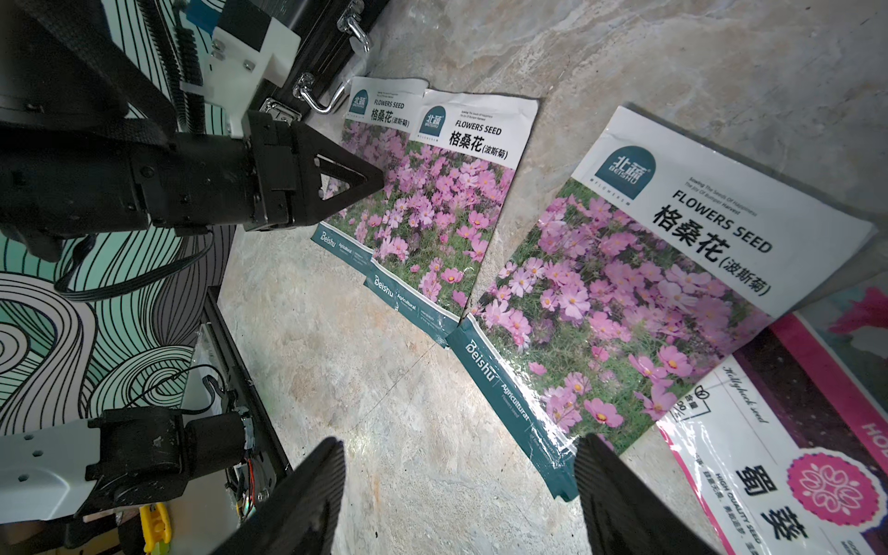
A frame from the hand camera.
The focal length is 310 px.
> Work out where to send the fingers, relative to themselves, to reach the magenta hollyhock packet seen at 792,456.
5.3 inches right, 1.0 inches down and 0.7 inches forward
